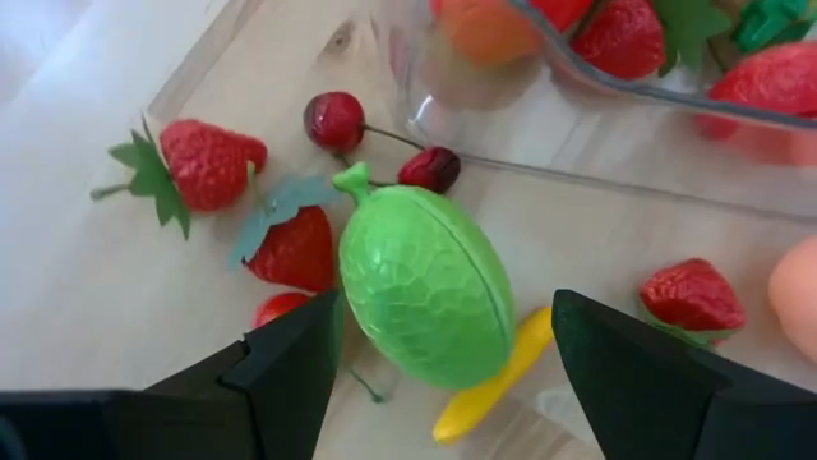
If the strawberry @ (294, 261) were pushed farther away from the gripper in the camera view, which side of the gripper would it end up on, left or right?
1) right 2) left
2)
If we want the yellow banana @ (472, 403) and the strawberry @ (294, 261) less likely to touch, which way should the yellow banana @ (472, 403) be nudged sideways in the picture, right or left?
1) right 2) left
1)
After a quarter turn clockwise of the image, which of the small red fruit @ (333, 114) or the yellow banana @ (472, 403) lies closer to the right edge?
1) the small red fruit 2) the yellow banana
1)
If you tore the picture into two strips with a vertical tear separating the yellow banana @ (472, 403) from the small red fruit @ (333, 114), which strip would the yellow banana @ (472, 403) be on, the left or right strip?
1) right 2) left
1)
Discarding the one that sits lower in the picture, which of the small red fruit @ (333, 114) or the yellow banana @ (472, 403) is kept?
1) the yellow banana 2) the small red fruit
2)
